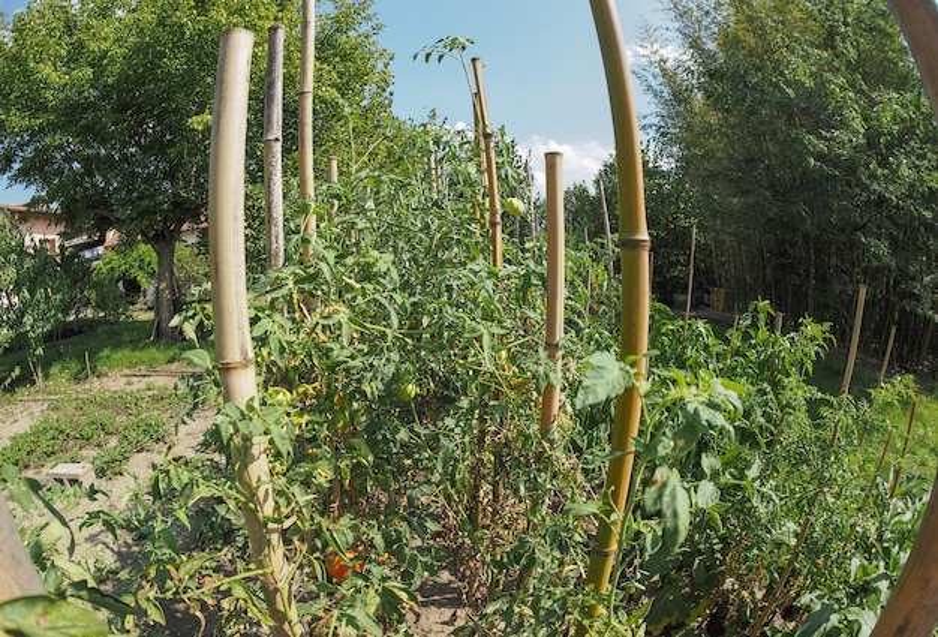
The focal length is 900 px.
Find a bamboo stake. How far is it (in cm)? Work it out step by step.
Pixel: (553, 282)
Edges: (544, 432), (556, 153)
Apparent size = √((556 − 544)² + (432 − 153)²) = 279 px
Physical size ≈ 55.5 cm
Distance = focal length × physical size / apparent size = 900 × 55.5 / 279 = 179.0 cm
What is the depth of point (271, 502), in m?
1.509
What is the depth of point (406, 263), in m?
2.178
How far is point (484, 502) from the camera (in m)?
2.102
